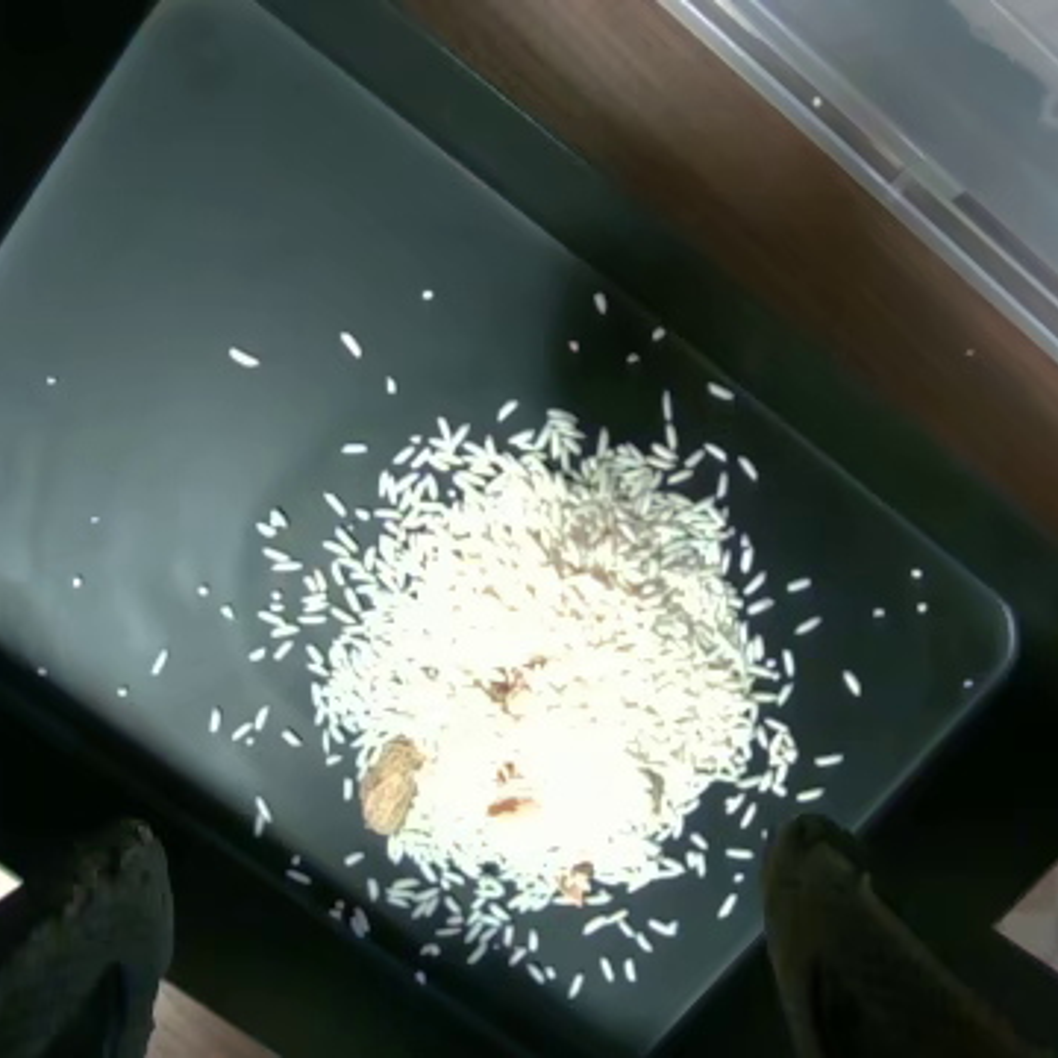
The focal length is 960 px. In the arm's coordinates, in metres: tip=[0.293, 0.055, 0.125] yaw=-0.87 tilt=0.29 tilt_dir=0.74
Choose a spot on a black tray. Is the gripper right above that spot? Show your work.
Black tray: at (251, 216)
Going straight down, the gripper lands at: (459, 584)
Offset right in the image ≈ -0.047 m
Offset up in the image ≈ 0.083 m
Image right, in the arm's axes = (cos(yaw), sin(yaw)) = (cos(-0.87), sin(-0.87)) = (0.645, -0.764)
Image up, in the arm's axes = (-sin(yaw), cos(yaw)) = (0.764, 0.645)
Move = offset right × image right + offset up × image up = -0.047 × (0.645, -0.764) + 0.083 × (0.764, 0.645) = (0.033, 0.089) m
Target = tip + move = (0.293, 0.055) + (0.033, 0.089) = (0.326, 0.144) m
Length of the move = √(0.033² + 0.089²) = 0.095 m
Lined up (within 0.02 m)? 0.095 ≥ 0.02, so no
